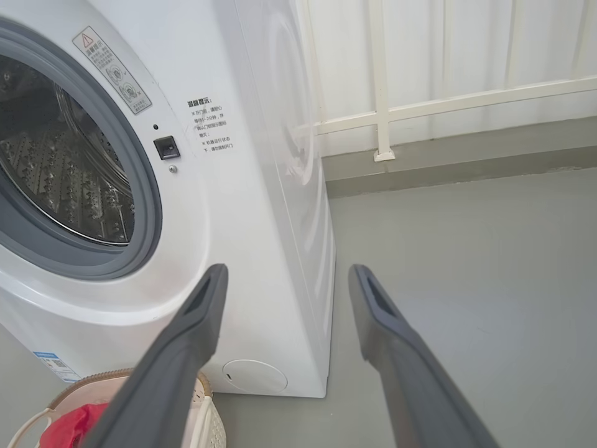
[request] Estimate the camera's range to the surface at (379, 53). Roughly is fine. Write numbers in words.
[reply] eighty-six centimetres
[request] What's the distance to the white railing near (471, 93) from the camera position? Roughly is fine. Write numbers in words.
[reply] ninety-four centimetres
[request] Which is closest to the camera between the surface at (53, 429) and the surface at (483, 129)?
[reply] the surface at (53, 429)
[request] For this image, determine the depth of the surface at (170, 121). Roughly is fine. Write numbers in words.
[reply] twenty-seven centimetres
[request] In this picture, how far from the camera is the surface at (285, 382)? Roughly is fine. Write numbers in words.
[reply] forty-five centimetres
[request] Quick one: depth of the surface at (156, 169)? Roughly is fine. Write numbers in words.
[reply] thirty-one centimetres
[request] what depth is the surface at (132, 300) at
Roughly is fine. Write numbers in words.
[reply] forty-three centimetres
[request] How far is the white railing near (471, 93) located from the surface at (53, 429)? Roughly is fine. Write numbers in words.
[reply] one hundred twenty-one centimetres
